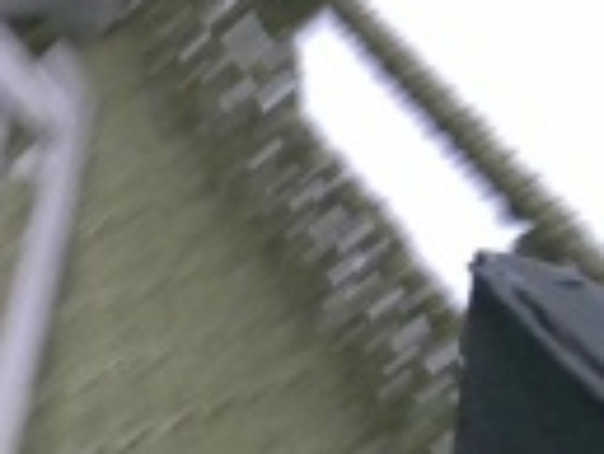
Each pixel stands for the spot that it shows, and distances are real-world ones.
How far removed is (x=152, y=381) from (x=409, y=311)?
0.08m

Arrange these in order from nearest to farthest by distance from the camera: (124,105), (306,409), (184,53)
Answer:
(306,409)
(184,53)
(124,105)

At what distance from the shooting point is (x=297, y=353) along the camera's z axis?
0.30 m

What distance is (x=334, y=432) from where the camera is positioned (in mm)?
281

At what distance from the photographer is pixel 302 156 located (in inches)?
10.72

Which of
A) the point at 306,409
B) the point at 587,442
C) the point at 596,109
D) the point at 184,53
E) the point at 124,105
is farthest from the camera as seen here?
the point at 596,109

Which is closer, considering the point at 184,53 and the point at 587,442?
the point at 587,442

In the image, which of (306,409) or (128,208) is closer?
(306,409)

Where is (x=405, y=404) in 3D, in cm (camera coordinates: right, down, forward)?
(2.5, 4.5, 26.3)

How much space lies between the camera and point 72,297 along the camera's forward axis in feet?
0.98

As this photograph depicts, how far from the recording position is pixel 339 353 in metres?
0.29

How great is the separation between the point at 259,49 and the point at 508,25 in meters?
0.18

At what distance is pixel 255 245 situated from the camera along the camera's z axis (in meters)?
0.32

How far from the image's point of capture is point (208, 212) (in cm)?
32.7

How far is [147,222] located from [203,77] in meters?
0.05

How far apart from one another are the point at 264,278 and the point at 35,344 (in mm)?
72

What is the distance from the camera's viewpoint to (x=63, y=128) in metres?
0.34

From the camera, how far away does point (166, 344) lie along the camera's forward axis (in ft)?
0.96

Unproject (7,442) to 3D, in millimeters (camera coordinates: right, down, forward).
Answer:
(-79, 58, 262)

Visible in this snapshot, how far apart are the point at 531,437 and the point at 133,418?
0.20m

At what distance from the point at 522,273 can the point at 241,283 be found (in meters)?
0.21

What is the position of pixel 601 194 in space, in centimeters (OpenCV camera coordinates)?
(9.8, -1.0, 36.6)

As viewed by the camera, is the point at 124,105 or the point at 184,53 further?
the point at 124,105
